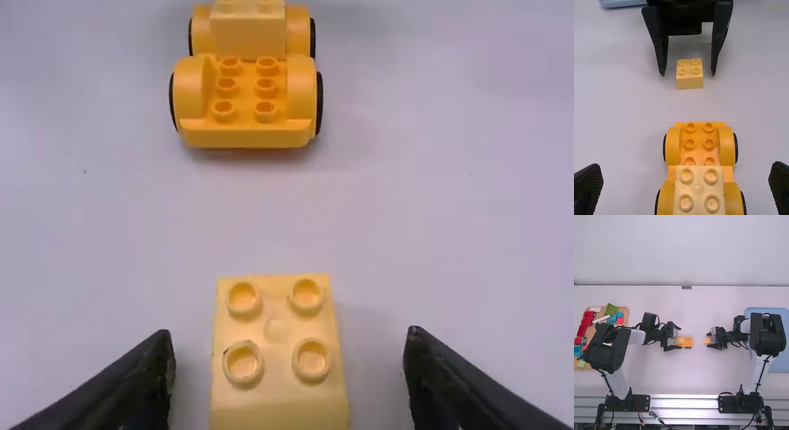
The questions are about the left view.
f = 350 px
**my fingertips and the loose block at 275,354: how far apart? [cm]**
approx. 1.2cm

